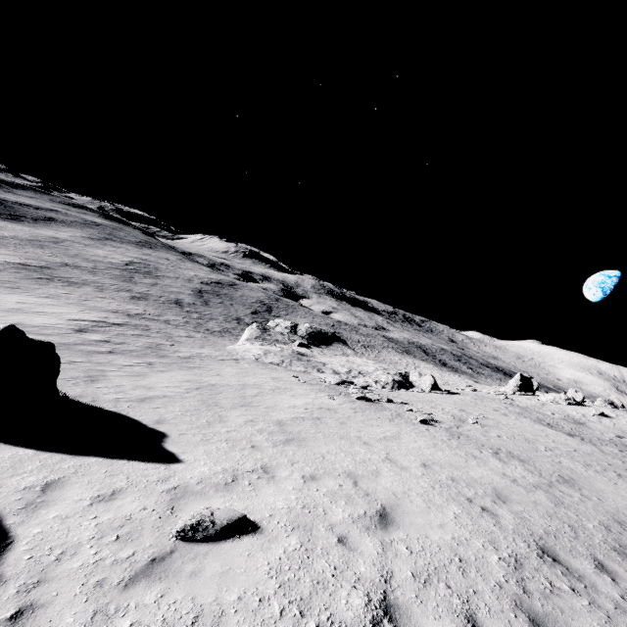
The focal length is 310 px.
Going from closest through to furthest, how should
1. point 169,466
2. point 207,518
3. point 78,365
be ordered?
point 207,518
point 169,466
point 78,365

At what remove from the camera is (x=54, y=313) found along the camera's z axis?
2811 centimetres

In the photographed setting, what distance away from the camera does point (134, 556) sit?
4.26 m

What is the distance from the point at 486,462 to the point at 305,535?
856 centimetres

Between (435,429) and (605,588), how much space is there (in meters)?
9.40

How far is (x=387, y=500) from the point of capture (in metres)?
7.00

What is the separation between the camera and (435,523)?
631 centimetres

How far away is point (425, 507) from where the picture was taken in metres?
6.91

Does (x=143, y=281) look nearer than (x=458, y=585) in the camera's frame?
No

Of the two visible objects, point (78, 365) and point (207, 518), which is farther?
point (78, 365)

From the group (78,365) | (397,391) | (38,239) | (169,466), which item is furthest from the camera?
(38,239)

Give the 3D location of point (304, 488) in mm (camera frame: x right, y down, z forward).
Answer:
(-207, 3883, 6961)

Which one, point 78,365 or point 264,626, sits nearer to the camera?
point 264,626

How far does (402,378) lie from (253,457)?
2769 centimetres

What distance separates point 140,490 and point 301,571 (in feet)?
11.2

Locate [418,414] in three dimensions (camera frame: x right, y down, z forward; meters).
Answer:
(5.96, 5.74, 17.75)

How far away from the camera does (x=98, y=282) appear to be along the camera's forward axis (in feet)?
178

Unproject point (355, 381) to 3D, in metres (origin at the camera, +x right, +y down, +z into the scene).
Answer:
(4.32, 7.07, 32.56)

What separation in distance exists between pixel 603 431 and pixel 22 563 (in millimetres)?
32505

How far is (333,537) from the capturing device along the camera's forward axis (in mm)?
5352

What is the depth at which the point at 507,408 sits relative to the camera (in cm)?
2631

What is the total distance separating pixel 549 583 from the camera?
17.1ft

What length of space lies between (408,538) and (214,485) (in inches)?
153
